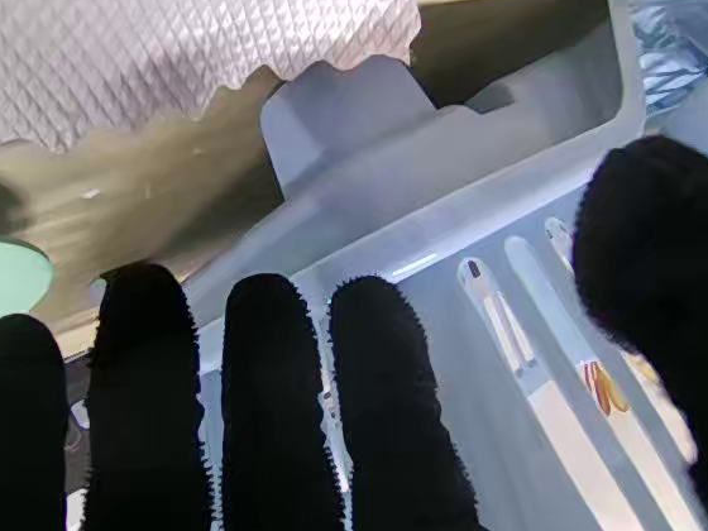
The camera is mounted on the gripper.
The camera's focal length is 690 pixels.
Question: Is the point at (249, 269) further away from the camera than the point at (506, 489)?
Answer: yes

Question: Find the distance between the point at (70, 220) and the camera. I need it in inches.
Answer: The depth is 9.2 in.

Question: how far away is the point at (406, 144) from the camera in this shot
I need it in inches.
Answer: 8.0 in, roughly.

Question: depth from camera for the point at (302, 104)
I need it in inches.
Answer: 8.4 in or so.

Question: Depth check: is the point at (357, 43) in front of the point at (247, 159) from the camera's point of view?
Answer: yes

Question: Judging from the image, how far is the point at (406, 144) from the point at (247, 159)? I need it in inches.
Answer: Straight line: 3.7 in.

Question: Length of the straight line joining the point at (249, 269) and the point at (506, 489)? I need it in inches.
Answer: approx 3.8 in

